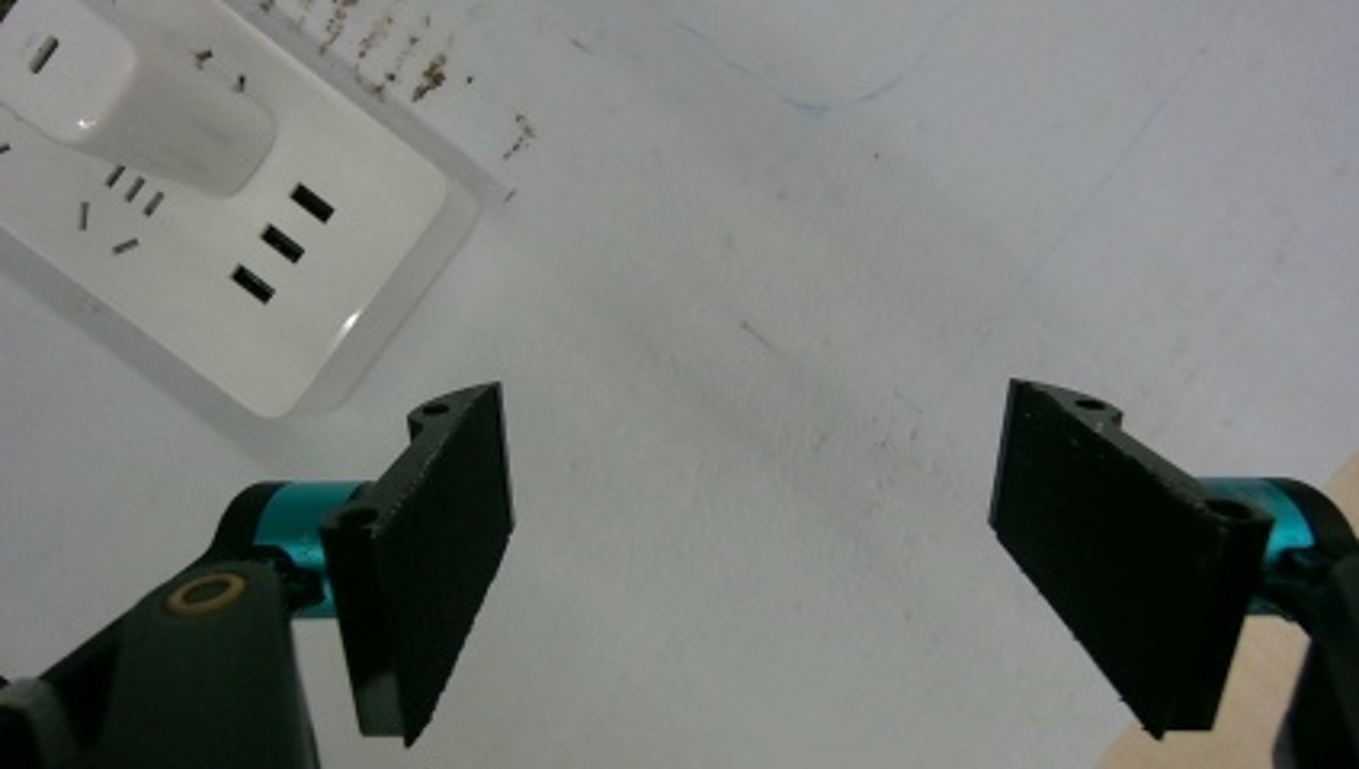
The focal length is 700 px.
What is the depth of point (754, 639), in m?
0.228
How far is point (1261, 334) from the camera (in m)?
0.225
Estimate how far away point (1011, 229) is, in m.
0.222
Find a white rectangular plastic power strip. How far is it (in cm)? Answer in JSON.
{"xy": [232, 206], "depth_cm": 19.0}
